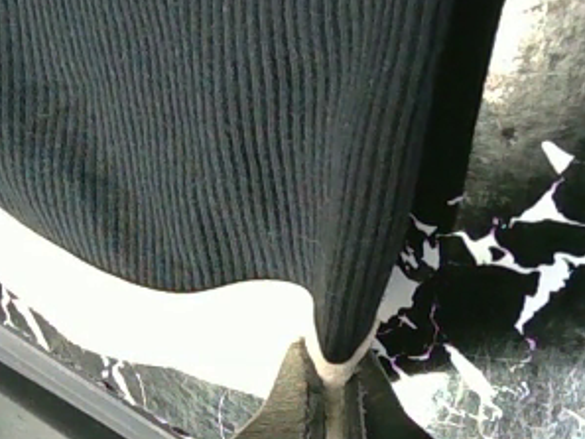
(1) Distance of point column 515, row 188 from the lens?
Solution: 0.108 metres
(2) How far off is point column 310, row 331 from whoever took this picture?
Solution: 0.142 metres
(3) what is distance of point column 357, row 79 to the camera
Solution: 0.108 metres
(4) What is the depth value of point column 457, row 351?
Solution: 0.132 metres
(5) Depth estimate for point column 471, row 168, please.
Solution: 0.111 metres
(6) depth from camera for point column 406, row 113
Solution: 0.105 metres
(7) Taking depth into account, what's the distance between point column 515, row 188 and point column 457, row 351?
Solution: 0.036 metres
